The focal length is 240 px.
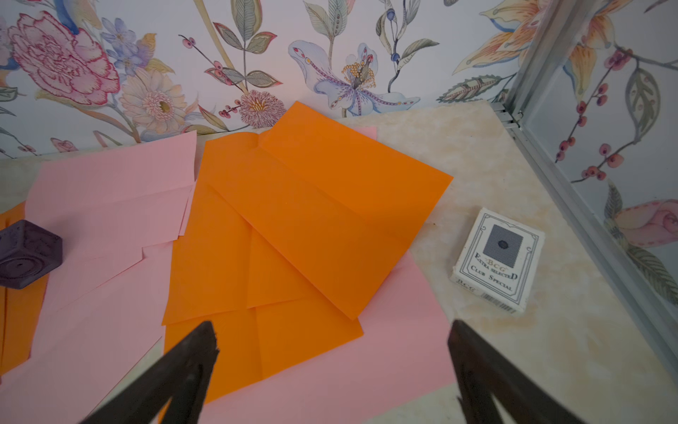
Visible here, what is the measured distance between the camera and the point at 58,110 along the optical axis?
0.446 meters

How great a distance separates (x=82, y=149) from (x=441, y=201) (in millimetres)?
732

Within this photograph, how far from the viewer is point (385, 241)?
0.291 m

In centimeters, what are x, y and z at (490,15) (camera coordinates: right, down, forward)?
(23.4, -25.7, 34.7)

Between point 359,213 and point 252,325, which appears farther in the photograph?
point 359,213

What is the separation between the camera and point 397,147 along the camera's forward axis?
39.1cm

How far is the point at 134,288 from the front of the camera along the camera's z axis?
0.998 ft

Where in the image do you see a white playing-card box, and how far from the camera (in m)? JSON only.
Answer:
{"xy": [498, 257], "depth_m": 0.251}

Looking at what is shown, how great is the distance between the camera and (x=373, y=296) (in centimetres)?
26.2

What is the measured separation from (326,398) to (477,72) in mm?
495

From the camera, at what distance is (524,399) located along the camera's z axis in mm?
60

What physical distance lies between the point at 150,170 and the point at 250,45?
27.6 cm

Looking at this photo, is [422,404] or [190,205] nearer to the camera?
[422,404]

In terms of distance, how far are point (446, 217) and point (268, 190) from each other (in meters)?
0.254

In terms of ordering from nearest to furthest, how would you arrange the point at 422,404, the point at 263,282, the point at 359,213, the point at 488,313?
the point at 422,404 → the point at 488,313 → the point at 263,282 → the point at 359,213

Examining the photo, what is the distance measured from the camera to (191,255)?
0.317m

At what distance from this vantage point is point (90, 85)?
0.411 m

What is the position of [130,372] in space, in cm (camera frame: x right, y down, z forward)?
(-21.2, 16.7, 25.0)
